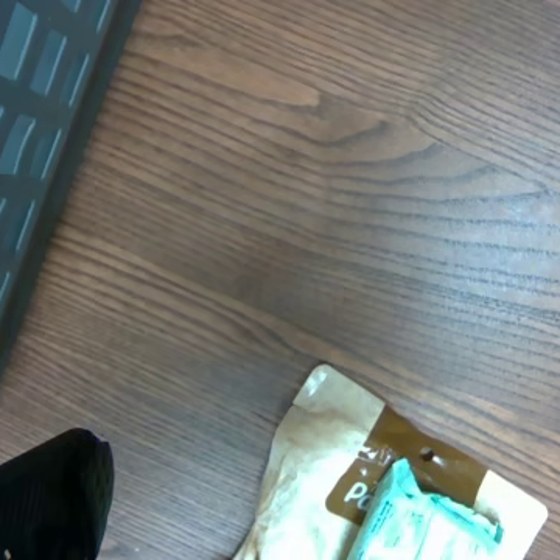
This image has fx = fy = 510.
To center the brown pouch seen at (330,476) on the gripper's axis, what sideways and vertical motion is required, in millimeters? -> 9 mm to the left; 133 mm down
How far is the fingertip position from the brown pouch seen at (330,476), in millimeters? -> 179 mm
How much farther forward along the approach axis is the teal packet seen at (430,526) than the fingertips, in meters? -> 0.099 m
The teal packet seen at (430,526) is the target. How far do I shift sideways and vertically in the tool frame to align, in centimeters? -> 4.1 cm to the right; 14.6 cm down
